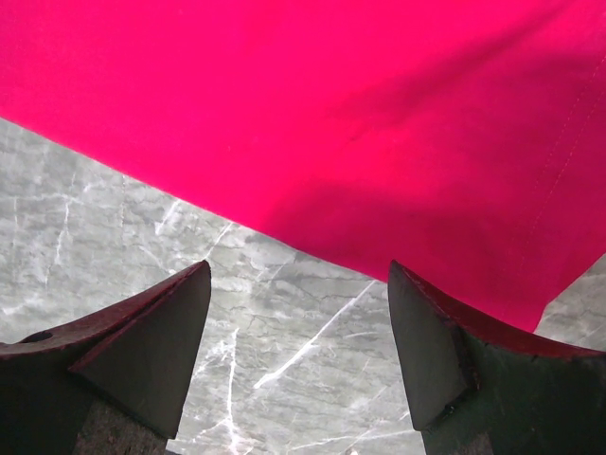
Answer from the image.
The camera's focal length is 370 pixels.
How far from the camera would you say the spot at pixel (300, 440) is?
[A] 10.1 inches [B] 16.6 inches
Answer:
[A] 10.1 inches
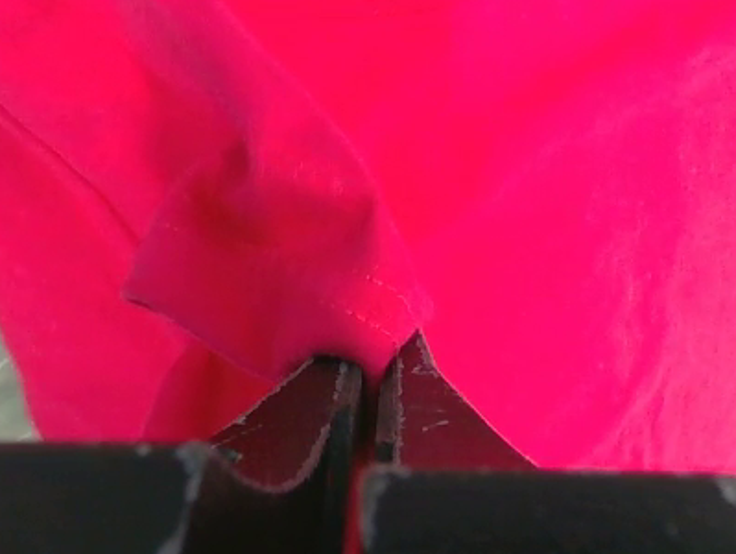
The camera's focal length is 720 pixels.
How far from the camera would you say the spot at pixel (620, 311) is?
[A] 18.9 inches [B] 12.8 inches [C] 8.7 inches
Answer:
[B] 12.8 inches
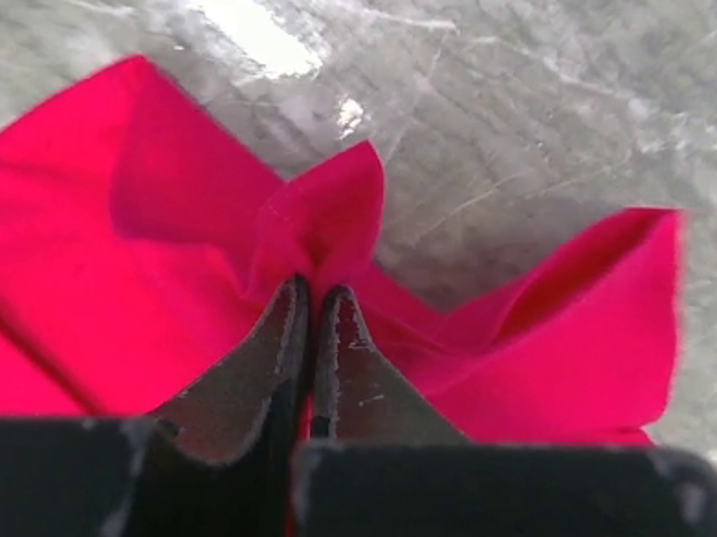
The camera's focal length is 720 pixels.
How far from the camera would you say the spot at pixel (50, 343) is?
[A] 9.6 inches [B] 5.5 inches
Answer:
[A] 9.6 inches
